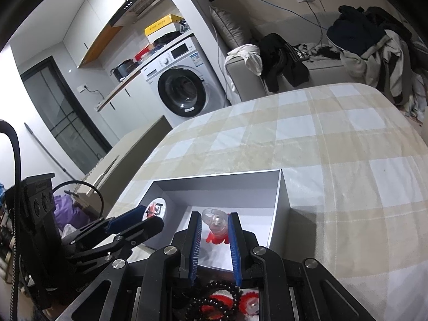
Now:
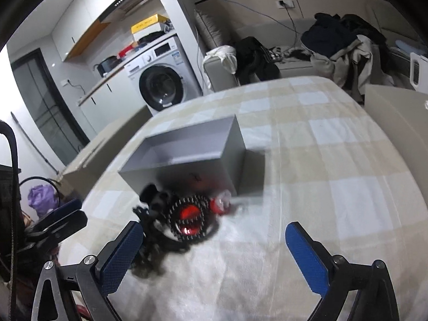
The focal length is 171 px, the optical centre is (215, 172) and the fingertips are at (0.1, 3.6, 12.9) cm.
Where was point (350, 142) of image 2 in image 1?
[417, 203]
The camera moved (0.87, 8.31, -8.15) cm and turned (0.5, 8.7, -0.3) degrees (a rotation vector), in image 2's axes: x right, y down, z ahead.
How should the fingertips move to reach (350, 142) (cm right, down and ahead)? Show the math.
In image 1: (417, 203)
Lens distortion: too large to triangulate
Estimated depth ≈ 19.9 cm
Right of the camera ≈ 20.8 cm
Down from the camera ≈ -4.6 cm
From the fingertips = (right, down, depth) - fingertips = (20.8, -4.6, 19.9) - (0.1, 3.6, 12.9) = (20.7, -8.2, 7.0) cm
If I closed now, would that point be between the fingertips? no
